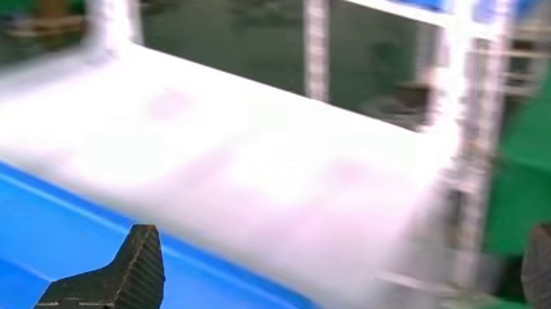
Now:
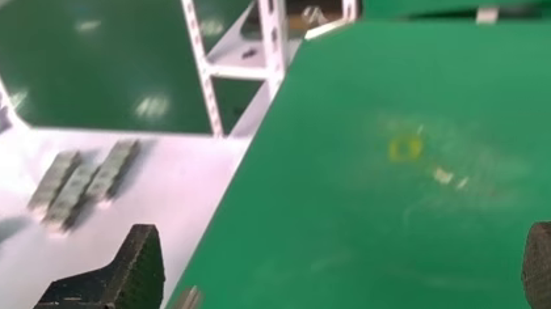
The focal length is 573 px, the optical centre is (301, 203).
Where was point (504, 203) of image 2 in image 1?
out of view
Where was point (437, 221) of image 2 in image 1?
out of view
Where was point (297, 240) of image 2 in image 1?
out of view
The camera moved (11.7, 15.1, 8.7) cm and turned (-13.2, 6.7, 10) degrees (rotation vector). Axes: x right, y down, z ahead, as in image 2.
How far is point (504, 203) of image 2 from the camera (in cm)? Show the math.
Same point in image 1: out of view, so can't triangulate
Depth ≈ 48.8 cm
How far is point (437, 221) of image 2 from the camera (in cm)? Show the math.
Same point in image 1: out of view, so can't triangulate
Depth ≈ 47.9 cm
